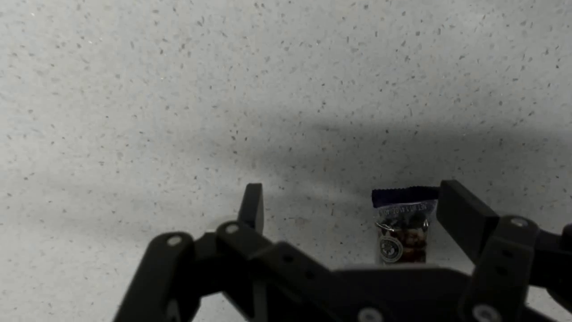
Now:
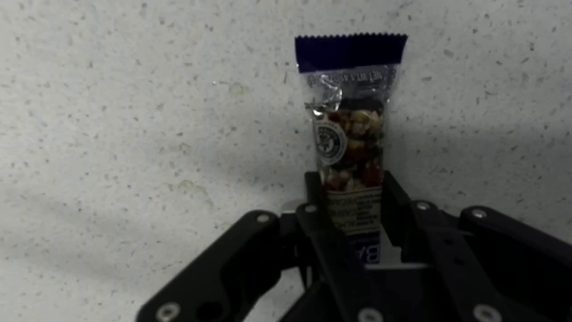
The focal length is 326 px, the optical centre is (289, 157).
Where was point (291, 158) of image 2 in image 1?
[338, 259]
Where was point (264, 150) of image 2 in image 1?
[319, 256]
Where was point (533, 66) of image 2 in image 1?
[493, 194]
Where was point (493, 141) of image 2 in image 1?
hidden
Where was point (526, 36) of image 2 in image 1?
[486, 178]
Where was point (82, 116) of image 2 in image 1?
hidden
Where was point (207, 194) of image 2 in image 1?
hidden
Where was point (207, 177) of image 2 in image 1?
hidden
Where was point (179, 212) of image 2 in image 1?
hidden
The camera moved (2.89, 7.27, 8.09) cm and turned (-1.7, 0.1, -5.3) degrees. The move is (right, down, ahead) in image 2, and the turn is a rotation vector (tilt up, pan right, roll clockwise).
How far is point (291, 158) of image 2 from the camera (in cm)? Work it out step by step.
Same point in image 1: (338, 259)
Lens distortion: small
Without the rotation = (338, 259) rotated by (1.7, -0.1, 5.3) degrees = (328, 252)
Parallax in y = 252 - 158 = 94 px
Pixels from centre = 252 - 157 = 95 px
Depth = (focal length · move down - pixels from centre · move ahead) / parallax = (326 · 7.27 - 95 · 8.09) / 94 = (2370.02 - 768.55) / 94 = 1601.47 / 94 = 17.0 cm
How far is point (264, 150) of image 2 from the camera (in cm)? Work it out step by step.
Same point in image 1: (319, 256)
Lens distortion: small
Without the rotation = (319, 256) rotated by (1.7, -0.1, 5.3) degrees = (309, 248)
Parallax in y = 248 - 150 = 98 px
Pixels from centre = 248 - 157 = 91 px
Depth = (focal length · move down - pixels from centre · move ahead) / parallax = (326 · 7.27 - 91 · 8.09) / 98 = (2370.02 - 736.19) / 98 = 1633.83 / 98 = 16.7 cm
